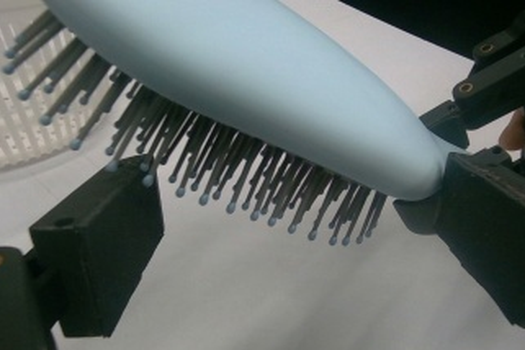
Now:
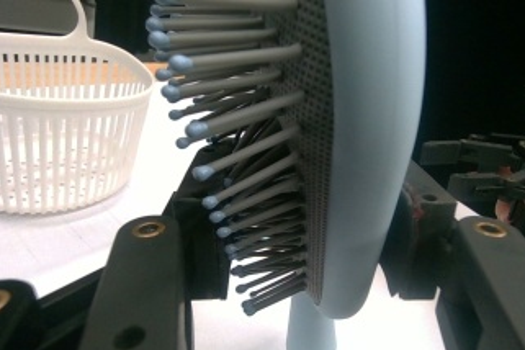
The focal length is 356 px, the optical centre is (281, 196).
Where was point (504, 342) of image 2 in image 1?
on the gripper
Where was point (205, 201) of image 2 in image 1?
moved
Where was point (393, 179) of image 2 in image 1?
moved
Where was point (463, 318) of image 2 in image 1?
on the gripper
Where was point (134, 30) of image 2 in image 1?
out of view
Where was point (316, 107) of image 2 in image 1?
moved
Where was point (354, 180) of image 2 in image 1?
moved
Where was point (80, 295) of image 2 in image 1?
on the gripper
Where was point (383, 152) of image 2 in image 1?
moved
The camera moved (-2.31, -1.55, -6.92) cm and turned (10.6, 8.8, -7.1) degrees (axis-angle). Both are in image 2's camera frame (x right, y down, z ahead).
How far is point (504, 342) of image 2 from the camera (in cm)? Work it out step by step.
Same point in image 1: it moves with the camera, so can't triangulate
Estimated depth ≈ 5.6 cm
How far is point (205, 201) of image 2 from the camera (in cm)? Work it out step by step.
Same point in image 1: it moved, so can't triangulate
Estimated depth ≈ 8.1 cm
